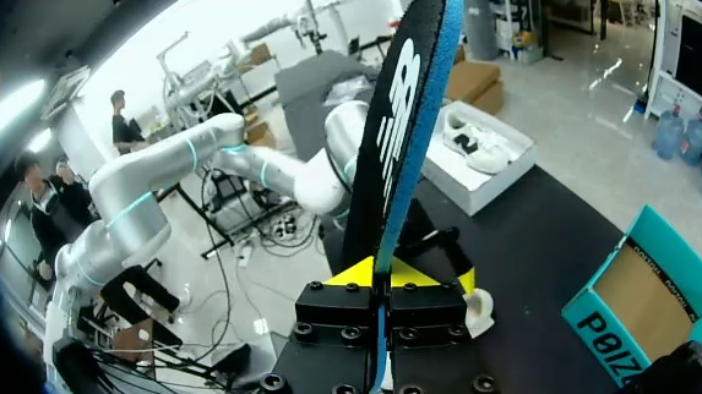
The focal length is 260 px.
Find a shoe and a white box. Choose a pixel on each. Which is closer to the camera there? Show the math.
Shoe: at (485, 152), depth ≈ 75.7 cm
White box: at (456, 186), depth ≈ 67.3 cm
Compare the depths: 67.3 < 75.7
Answer: white box
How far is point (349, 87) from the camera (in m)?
1.50
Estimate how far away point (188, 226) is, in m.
2.24
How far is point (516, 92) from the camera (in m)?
2.50
